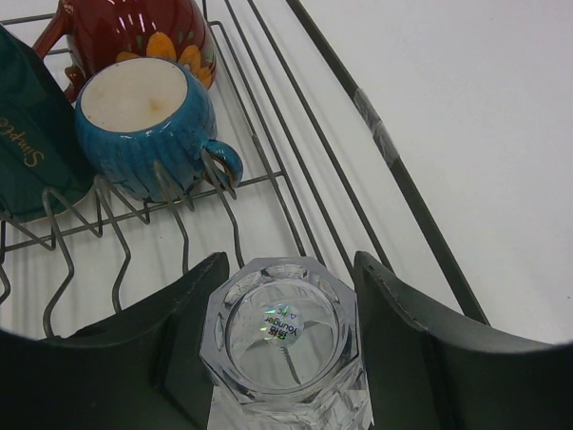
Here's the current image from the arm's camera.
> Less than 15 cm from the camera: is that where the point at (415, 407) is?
Yes
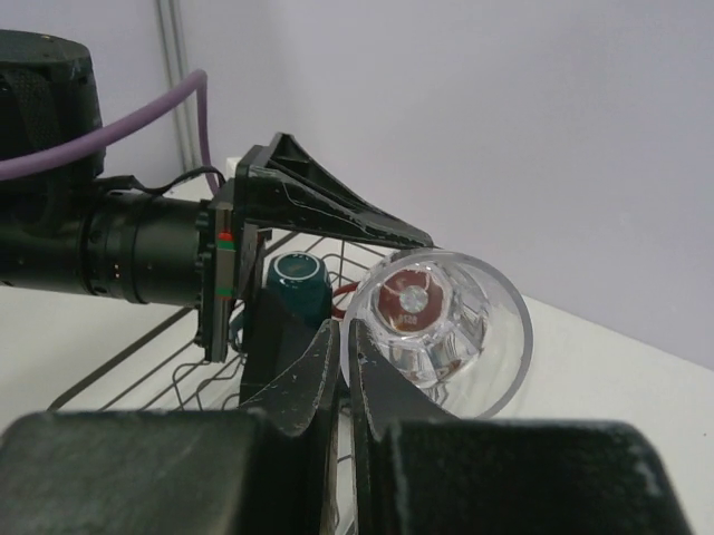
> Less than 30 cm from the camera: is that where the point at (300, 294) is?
No
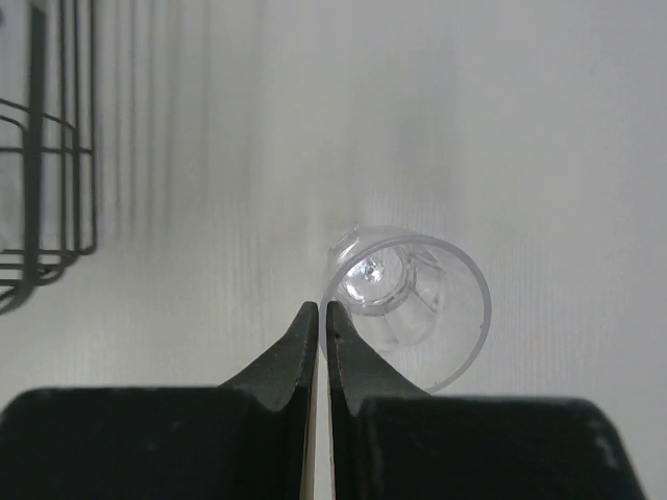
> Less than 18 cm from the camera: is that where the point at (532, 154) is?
No
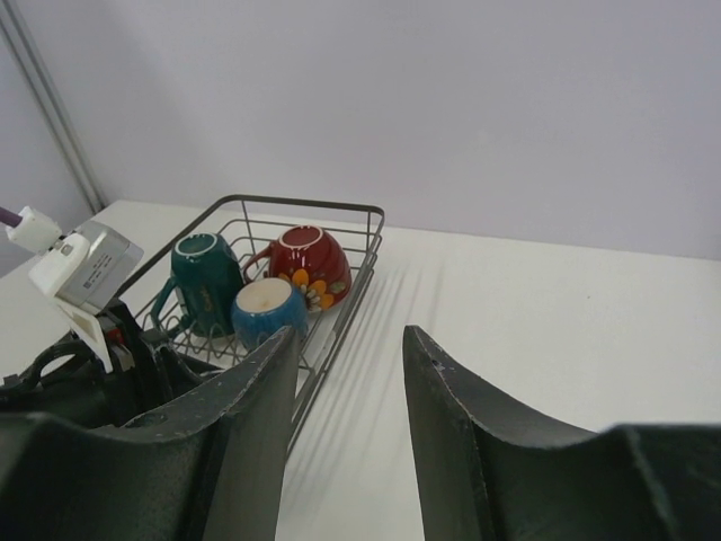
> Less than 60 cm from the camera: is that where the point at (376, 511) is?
Yes
